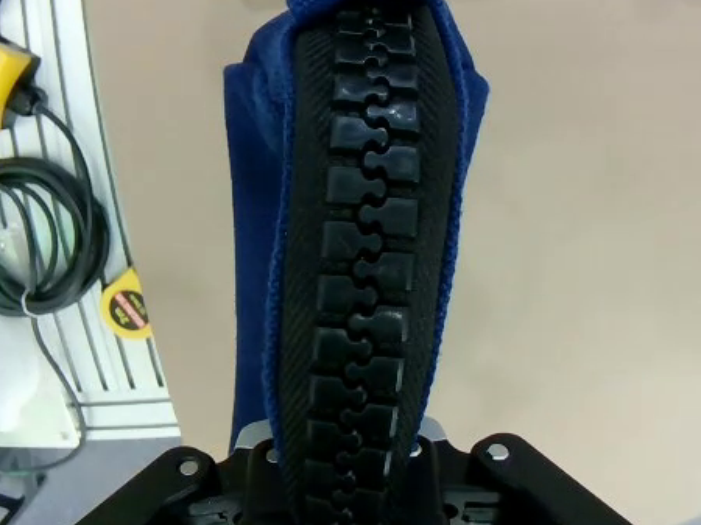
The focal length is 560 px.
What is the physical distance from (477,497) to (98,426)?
0.54 meters

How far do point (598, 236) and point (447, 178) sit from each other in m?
0.31

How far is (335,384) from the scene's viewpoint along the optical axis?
0.263ft

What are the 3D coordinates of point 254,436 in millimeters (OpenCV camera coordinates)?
(-21, 38, 119)

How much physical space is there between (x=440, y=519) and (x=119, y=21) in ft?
1.03

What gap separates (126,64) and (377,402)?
294mm

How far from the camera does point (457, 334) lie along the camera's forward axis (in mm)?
370

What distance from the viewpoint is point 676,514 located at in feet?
1.49

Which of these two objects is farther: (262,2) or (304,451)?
(262,2)

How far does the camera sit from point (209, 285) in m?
0.35

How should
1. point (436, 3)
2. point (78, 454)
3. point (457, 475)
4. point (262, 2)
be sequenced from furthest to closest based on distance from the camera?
point (78, 454), point (262, 2), point (457, 475), point (436, 3)

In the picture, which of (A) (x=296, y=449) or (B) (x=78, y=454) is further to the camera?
(B) (x=78, y=454)

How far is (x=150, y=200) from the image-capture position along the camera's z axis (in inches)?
13.03

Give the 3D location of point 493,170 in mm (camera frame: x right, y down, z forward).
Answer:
(87, -55, 335)

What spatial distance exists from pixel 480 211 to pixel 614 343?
0.15 m

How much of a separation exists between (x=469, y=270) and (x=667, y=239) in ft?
0.49

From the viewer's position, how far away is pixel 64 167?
45.5 centimetres

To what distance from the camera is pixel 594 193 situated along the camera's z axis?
34.3 centimetres

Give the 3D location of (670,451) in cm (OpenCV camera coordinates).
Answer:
(28.0, 16.7, 42.4)

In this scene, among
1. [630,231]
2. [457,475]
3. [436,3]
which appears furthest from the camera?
[630,231]

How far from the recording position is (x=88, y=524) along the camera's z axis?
3.34 inches

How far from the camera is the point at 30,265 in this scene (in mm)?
449

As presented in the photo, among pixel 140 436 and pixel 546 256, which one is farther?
pixel 140 436
